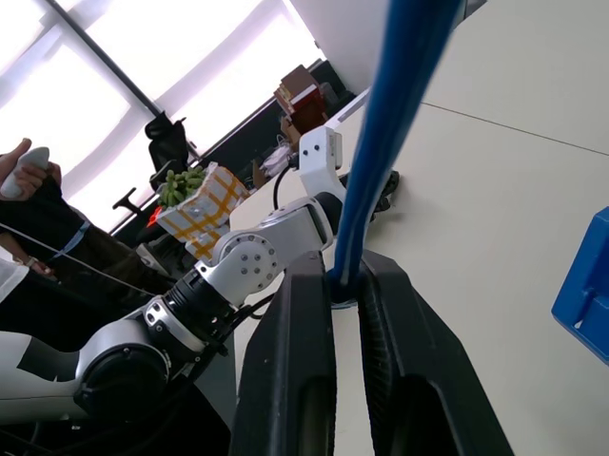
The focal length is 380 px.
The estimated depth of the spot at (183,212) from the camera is 1.350m.
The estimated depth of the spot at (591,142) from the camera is 0.317m.
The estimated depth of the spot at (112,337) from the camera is 0.287m.
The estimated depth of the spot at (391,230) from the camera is 0.402m.
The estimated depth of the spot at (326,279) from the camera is 0.078m.
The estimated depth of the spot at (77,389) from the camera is 0.281m.
